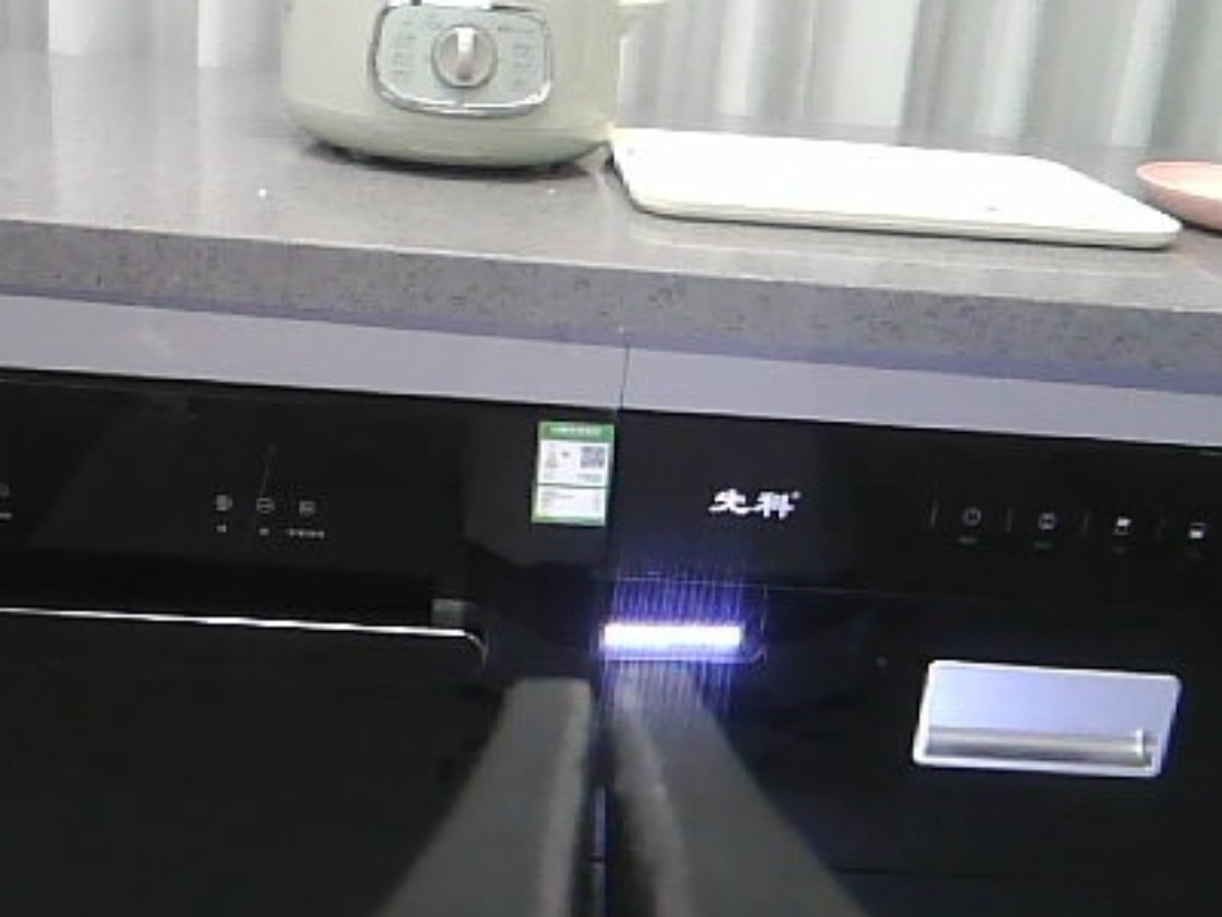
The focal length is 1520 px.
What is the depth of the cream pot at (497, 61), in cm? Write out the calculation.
Real span: about 23.0 cm
Edges: (283, 47), (618, 69)
Span in pixels = sqrt((618 - 283)^2 + (69 - 47)^2) = 336 px
Depth = focal length * real span / span in pixels = 1520 * 23.0 / 336 = 104.0 cm
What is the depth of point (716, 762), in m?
0.098
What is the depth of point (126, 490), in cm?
87.1
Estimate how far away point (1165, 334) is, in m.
0.858
